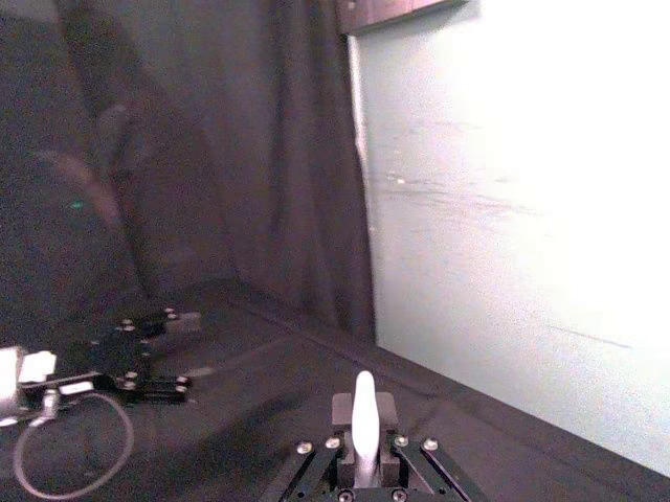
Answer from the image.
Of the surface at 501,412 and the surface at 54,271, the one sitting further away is the surface at 54,271.
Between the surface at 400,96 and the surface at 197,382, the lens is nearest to the surface at 197,382.
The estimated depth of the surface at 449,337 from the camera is 869 millimeters.
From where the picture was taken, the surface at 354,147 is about 883 millimeters away.
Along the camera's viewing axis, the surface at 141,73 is 723 millimeters out.
